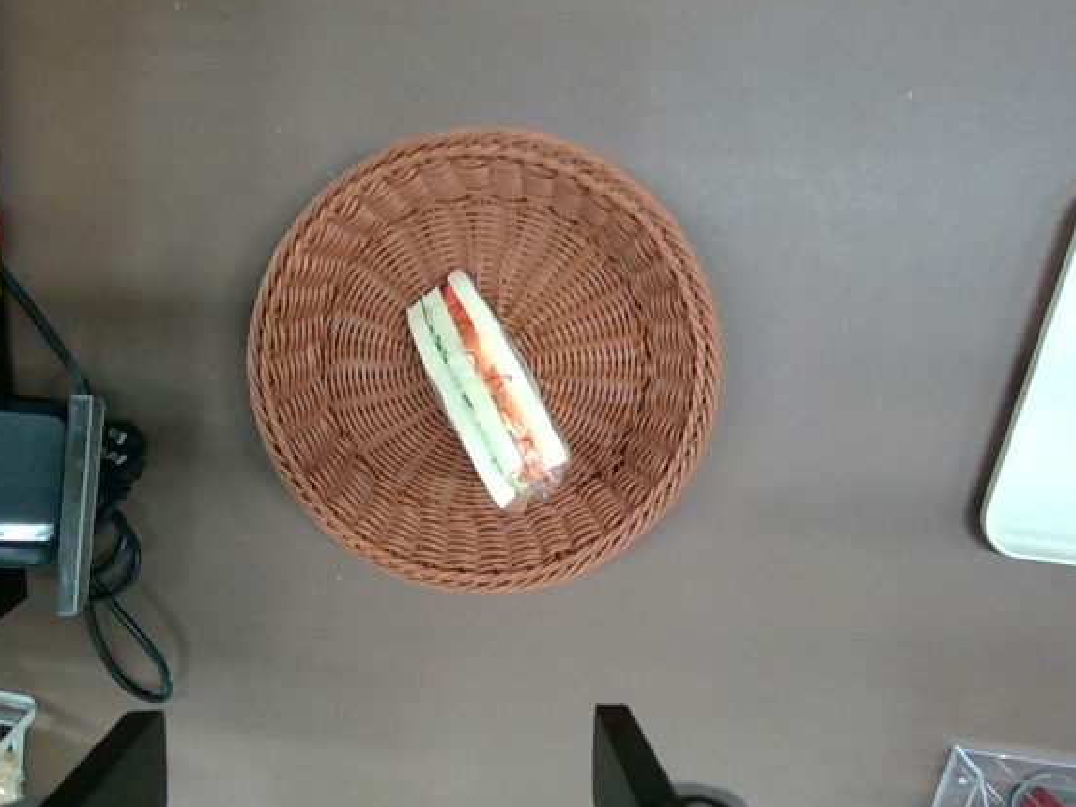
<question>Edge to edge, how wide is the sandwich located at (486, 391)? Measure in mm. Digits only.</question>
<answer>54</answer>
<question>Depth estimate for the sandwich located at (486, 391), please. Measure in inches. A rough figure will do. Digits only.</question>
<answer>17</answer>
